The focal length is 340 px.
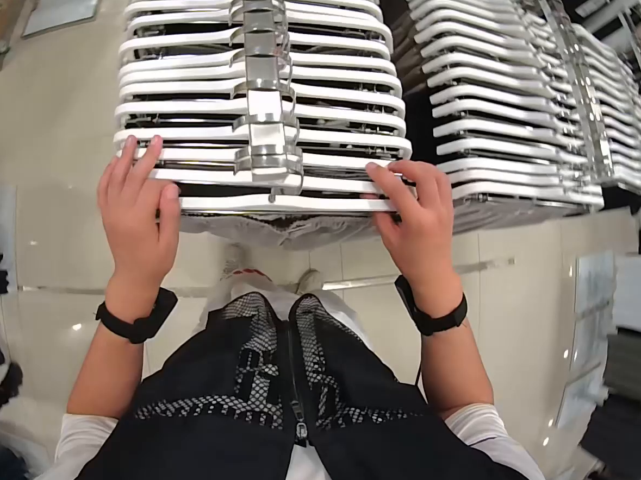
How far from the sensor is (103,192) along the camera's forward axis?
11.37 inches

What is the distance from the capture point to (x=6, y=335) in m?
1.154

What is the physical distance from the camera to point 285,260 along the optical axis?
150.0 centimetres

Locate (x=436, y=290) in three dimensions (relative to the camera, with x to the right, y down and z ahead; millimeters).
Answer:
(128, 57, 352)

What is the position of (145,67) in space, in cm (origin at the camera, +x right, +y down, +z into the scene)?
(-20.1, -20.0, 31.2)

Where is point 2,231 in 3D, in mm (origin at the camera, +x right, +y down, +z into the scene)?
(-1542, 7, 1075)

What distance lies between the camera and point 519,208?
48.7 cm

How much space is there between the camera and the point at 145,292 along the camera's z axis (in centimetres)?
31.7

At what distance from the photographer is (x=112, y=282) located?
31.1 cm

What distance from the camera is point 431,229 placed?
0.322 metres

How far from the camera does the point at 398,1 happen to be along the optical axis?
551mm

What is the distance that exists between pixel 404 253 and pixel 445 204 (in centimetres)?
6.7

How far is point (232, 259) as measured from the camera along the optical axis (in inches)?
55.17
